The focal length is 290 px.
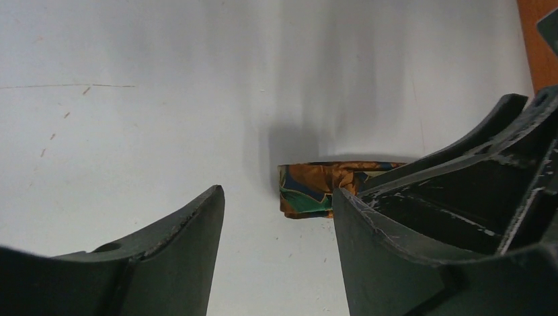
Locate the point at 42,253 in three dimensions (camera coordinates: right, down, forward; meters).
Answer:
(-0.145, 0.059, 0.175)

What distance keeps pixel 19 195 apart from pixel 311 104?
0.21 metres

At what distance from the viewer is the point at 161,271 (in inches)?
2.88

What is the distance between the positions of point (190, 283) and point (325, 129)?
7.40 inches

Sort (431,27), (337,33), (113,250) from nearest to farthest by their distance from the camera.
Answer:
1. (113,250)
2. (337,33)
3. (431,27)

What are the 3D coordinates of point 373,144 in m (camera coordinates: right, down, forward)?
(0.092, -0.013, 0.280)

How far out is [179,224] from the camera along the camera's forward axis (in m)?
0.09

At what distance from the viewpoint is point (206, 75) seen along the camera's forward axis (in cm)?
21.5

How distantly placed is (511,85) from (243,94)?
14.41 inches

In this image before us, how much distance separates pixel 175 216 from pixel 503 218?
0.518 ft

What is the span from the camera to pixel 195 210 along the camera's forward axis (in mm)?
107

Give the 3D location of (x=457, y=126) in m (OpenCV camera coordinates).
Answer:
(0.205, -0.037, 0.329)

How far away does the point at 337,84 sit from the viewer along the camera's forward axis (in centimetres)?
26.2

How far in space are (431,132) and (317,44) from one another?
0.531 ft

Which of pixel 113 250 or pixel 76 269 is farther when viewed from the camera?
pixel 113 250

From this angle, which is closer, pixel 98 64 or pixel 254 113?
pixel 98 64

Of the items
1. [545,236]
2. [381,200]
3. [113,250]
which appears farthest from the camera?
[381,200]

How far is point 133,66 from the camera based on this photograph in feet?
0.64

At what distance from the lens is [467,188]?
153 millimetres

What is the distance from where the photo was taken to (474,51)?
34.2 cm

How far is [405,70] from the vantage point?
0.30 m

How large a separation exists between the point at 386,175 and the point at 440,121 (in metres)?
0.15

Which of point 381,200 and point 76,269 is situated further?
point 381,200
